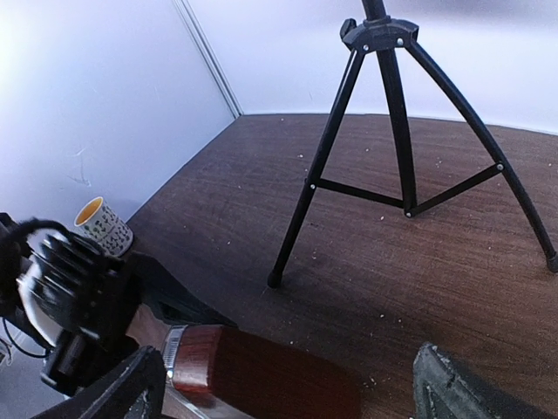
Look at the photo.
Operator: What is the current distance between the fingertips and the tripod (m)?
Robot: 0.253 m
